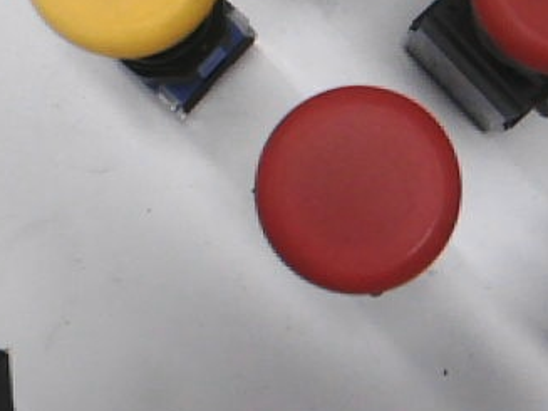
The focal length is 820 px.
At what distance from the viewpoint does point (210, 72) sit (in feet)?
0.670

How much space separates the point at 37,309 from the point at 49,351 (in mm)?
12

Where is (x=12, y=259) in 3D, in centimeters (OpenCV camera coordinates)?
(-7.0, 1.4, 22.5)

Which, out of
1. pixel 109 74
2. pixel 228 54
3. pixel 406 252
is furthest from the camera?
pixel 109 74

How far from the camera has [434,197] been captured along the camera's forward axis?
5.82 inches

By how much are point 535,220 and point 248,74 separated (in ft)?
0.289

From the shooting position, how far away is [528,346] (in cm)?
22.1

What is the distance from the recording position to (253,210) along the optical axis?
0.225m

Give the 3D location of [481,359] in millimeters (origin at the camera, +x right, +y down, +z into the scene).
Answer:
(56, 42, 222)

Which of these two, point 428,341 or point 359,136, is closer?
point 359,136

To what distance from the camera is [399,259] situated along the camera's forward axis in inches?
5.79

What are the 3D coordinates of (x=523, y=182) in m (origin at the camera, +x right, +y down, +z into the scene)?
(0.068, -0.006, 0.223)

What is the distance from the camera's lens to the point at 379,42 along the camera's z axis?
0.226 meters

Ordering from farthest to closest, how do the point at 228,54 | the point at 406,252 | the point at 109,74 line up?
1. the point at 109,74
2. the point at 228,54
3. the point at 406,252

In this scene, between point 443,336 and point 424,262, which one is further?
point 443,336

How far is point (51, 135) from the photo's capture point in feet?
0.745

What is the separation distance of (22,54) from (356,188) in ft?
0.399

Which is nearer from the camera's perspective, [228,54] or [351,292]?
[351,292]

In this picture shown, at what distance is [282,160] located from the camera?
0.151 metres

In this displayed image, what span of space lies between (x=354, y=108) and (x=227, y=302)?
9.0 cm

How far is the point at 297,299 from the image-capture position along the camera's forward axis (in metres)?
0.223

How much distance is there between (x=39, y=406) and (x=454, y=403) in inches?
4.39
